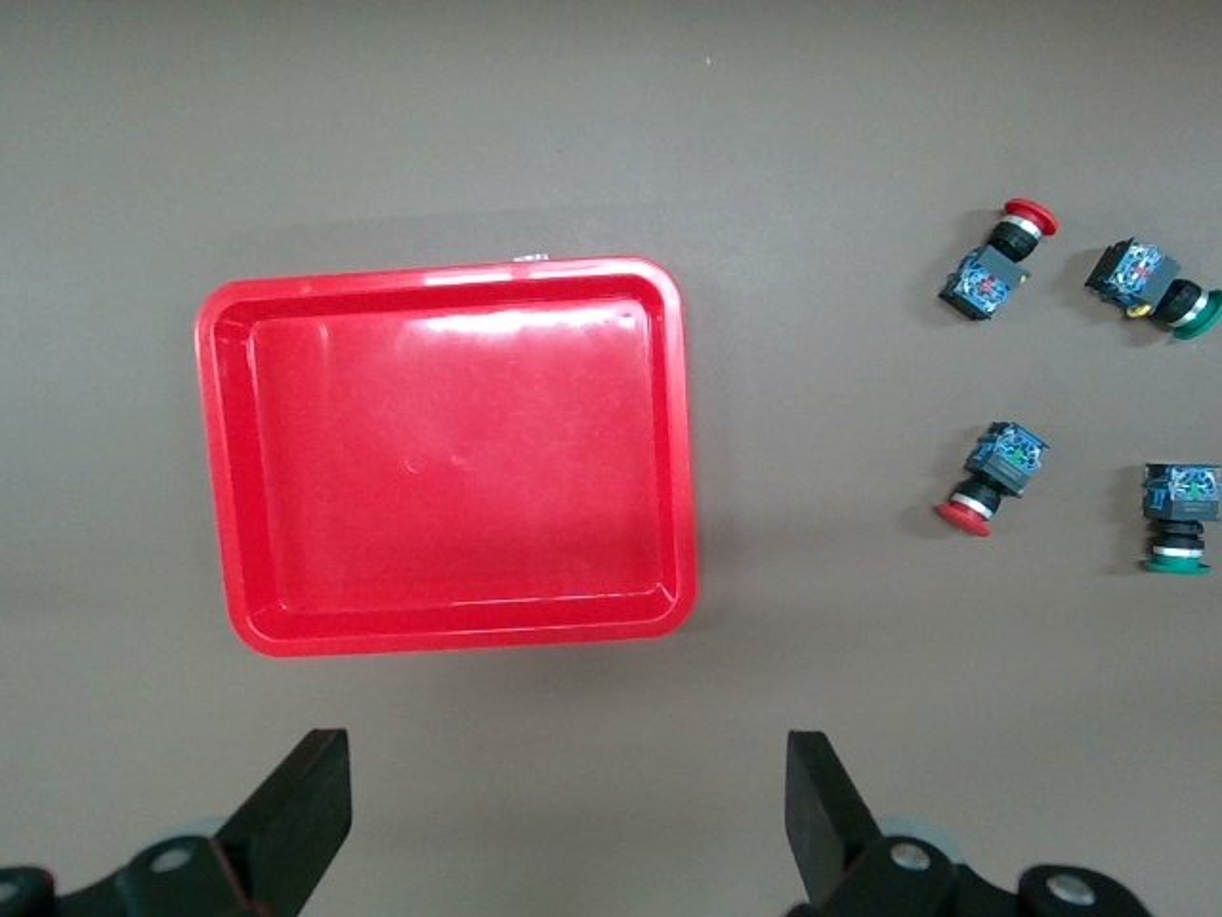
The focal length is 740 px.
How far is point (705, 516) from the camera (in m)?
0.539
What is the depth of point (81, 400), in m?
0.528
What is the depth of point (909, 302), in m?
0.522
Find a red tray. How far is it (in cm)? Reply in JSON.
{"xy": [451, 453], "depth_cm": 53.2}
